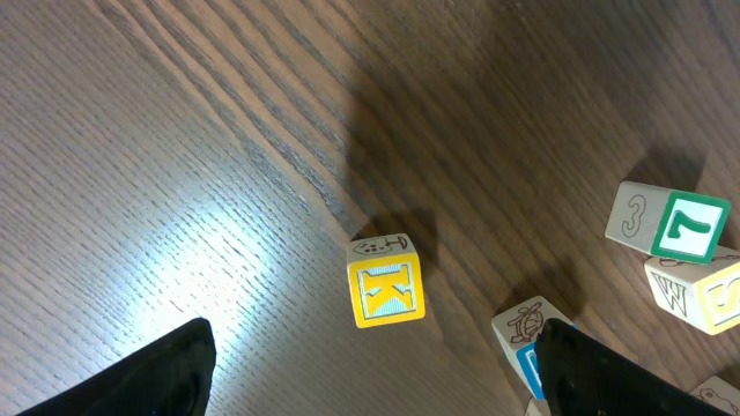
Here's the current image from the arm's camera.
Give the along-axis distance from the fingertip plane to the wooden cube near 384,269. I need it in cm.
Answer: About 5.7 cm along the axis.
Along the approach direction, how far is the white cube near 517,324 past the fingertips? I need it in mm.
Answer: Roughly 69 mm ahead of the tips.
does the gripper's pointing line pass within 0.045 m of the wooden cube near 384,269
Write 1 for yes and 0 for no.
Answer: 1
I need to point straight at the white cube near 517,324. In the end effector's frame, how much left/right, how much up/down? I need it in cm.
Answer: It's 7.1 cm right and 5.9 cm down in the gripper's frame.
